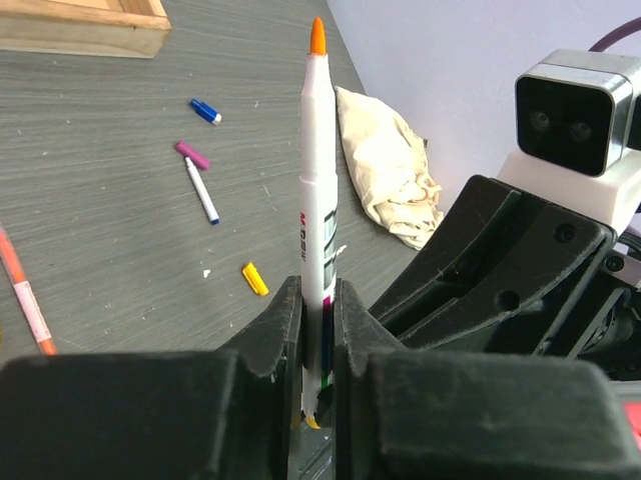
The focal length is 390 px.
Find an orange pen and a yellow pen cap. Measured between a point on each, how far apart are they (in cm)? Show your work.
Orange pen: pixel (25, 295), depth: about 30.1 cm
Yellow pen cap: pixel (250, 274), depth: about 45.8 cm
Difference across the image: about 14.8 cm
Depth difference = 45.8 - 30.1 = 15.7 cm
Total distance = sqrt(difference across the image^2 + depth difference^2) = sqrt(14.8^2 + 15.7^2) = 21.6 cm
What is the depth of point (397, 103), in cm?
84.0
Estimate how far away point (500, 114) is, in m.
0.730
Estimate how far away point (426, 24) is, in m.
0.758
